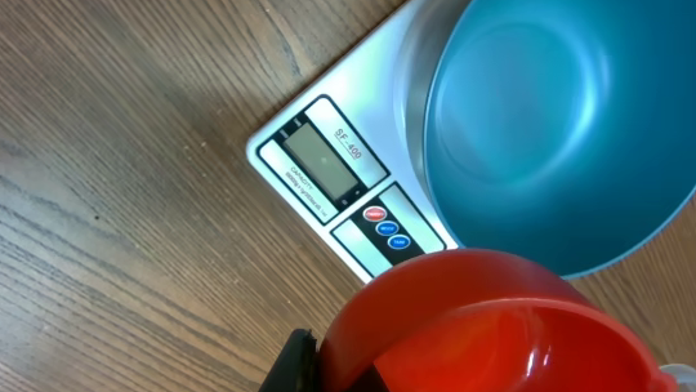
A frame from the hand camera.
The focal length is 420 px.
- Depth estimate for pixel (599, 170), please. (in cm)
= 26.2
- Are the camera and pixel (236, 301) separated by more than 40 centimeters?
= No
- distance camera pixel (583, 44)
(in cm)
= 24.7
